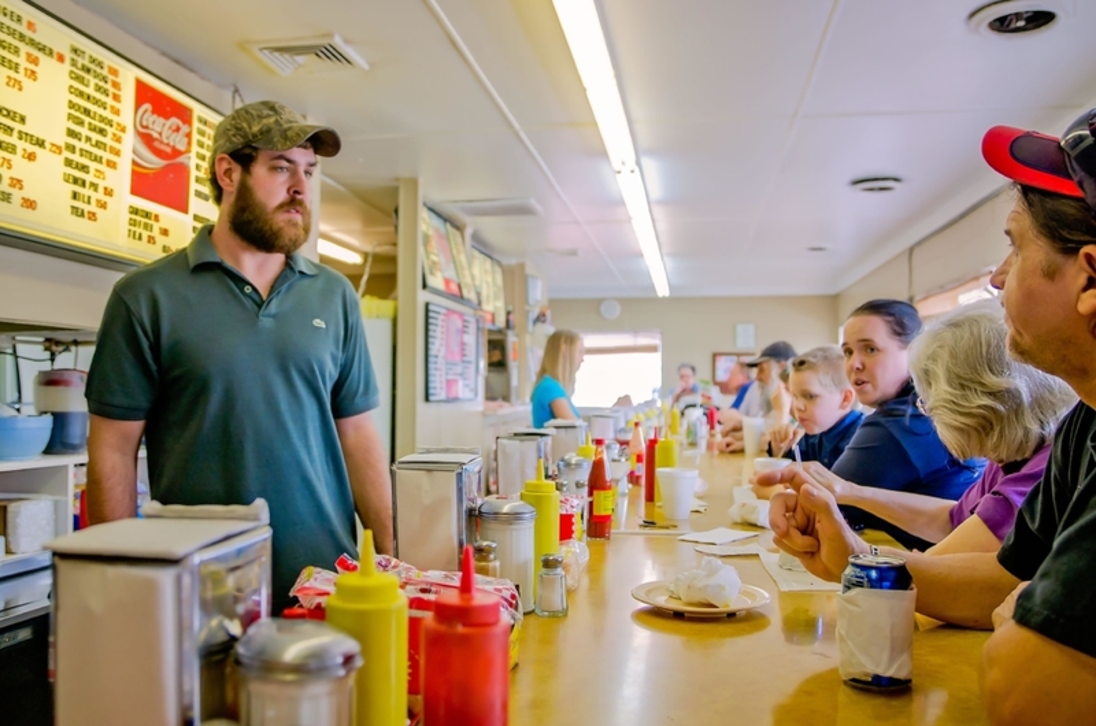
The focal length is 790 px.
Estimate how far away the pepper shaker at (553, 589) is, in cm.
146.7
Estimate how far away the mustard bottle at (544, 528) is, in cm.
156.5
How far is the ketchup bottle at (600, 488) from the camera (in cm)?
225.8
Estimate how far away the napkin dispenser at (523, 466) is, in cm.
213.9
